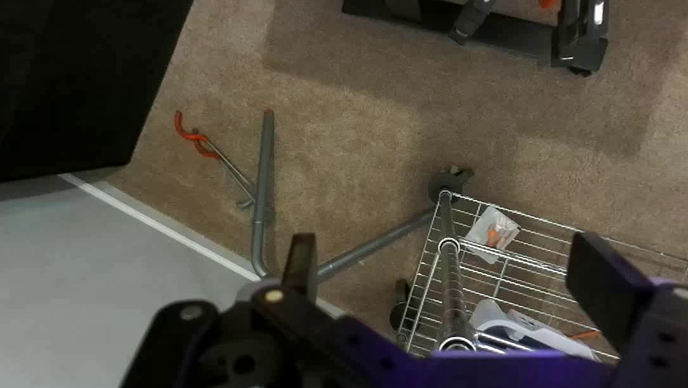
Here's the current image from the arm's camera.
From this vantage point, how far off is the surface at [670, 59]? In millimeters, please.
1155
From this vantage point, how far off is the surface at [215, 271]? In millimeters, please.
1342
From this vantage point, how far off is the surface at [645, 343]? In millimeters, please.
89
